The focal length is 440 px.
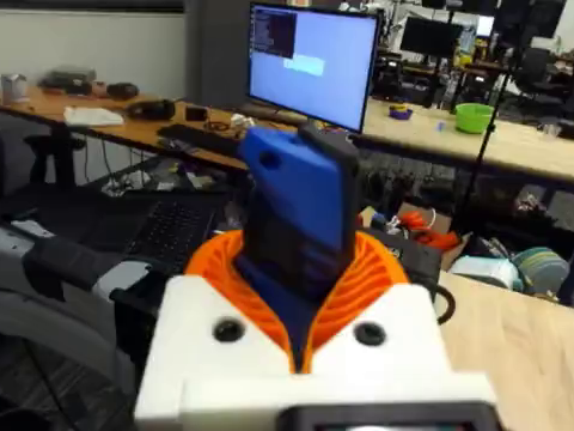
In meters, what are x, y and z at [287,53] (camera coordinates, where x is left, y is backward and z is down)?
(-0.002, -1.616, -0.603)

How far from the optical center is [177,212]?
0.946 meters

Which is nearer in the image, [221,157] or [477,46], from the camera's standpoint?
[221,157]

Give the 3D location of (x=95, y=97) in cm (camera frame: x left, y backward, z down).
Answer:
(93.5, -211.3, -57.5)

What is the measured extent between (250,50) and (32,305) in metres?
1.542

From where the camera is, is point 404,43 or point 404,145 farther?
point 404,43

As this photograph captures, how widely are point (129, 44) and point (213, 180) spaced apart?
1.082 metres

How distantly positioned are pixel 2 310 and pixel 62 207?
1473 mm

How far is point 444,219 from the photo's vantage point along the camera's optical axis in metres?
1.253

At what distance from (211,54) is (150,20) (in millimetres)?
530

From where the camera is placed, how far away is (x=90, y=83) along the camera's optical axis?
2.212m

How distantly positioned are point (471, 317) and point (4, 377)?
5.164 ft

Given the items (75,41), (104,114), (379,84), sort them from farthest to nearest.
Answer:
(379,84)
(75,41)
(104,114)

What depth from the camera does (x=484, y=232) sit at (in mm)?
2294

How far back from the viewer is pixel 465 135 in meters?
2.463

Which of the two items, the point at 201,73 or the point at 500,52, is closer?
the point at 201,73

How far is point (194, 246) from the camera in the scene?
0.835 m

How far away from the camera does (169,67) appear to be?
3364 millimetres

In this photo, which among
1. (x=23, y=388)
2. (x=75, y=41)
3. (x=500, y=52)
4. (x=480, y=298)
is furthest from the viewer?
(x=500, y=52)

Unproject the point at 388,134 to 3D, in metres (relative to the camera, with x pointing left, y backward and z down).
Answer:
(-0.531, -2.297, -0.425)

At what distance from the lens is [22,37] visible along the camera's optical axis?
7.084ft

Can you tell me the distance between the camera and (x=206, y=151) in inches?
63.86

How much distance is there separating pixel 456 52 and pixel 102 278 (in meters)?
5.612
